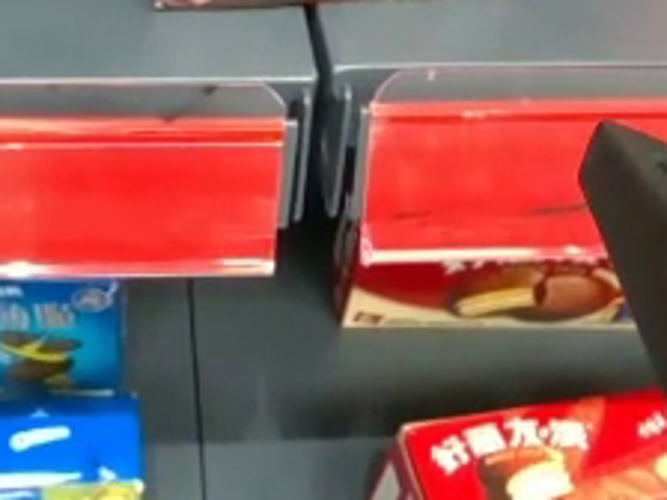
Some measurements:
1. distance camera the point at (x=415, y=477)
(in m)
0.464 meters
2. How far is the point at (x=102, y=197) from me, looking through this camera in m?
0.212 meters
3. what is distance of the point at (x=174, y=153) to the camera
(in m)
0.208 meters
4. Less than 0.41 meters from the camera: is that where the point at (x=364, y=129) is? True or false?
true
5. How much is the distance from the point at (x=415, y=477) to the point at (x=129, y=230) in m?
0.281 meters
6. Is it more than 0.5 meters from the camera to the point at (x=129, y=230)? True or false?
false
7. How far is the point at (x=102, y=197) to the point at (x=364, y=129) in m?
0.060 meters
